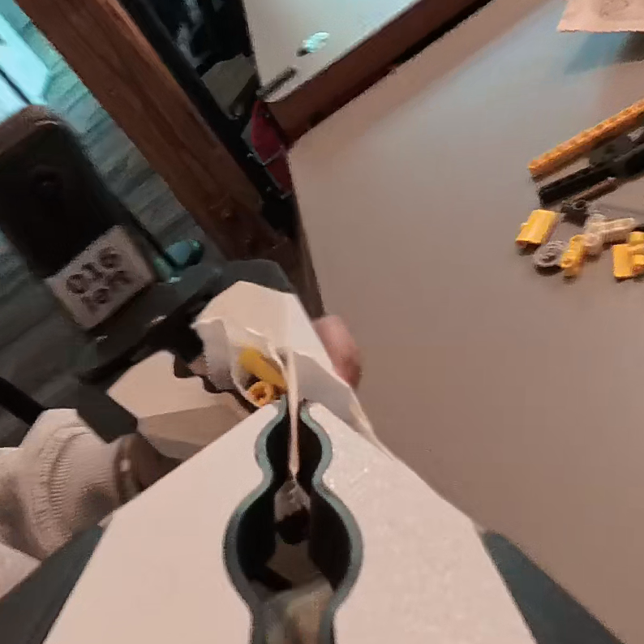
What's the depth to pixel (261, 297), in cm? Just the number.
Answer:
23
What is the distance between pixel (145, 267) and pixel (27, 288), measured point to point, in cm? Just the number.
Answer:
322
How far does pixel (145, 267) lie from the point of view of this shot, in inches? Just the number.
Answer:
12
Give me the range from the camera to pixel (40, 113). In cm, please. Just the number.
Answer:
25
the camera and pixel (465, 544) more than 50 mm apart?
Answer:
Yes
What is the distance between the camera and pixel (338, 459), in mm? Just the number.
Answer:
109
